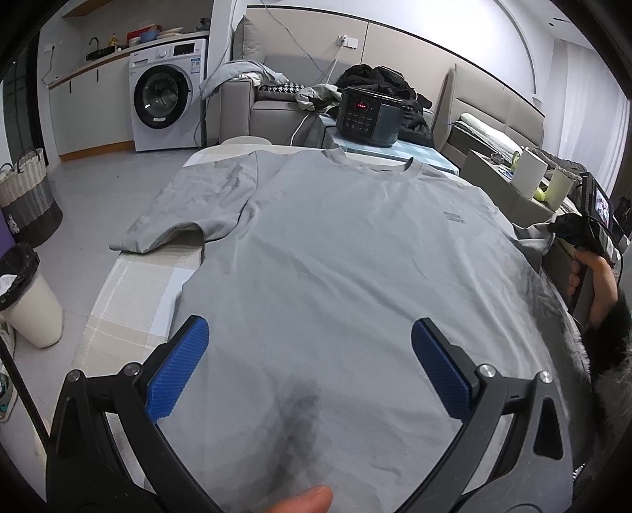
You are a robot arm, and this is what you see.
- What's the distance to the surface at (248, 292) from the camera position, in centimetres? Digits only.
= 25.1
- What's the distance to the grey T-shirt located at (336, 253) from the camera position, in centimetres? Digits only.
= 31.3
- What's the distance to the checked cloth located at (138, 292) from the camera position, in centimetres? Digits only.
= 22.6
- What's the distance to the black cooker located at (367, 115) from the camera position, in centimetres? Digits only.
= 89.6
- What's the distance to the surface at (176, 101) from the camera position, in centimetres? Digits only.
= 142.7
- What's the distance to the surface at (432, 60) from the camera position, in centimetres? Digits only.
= 182.4
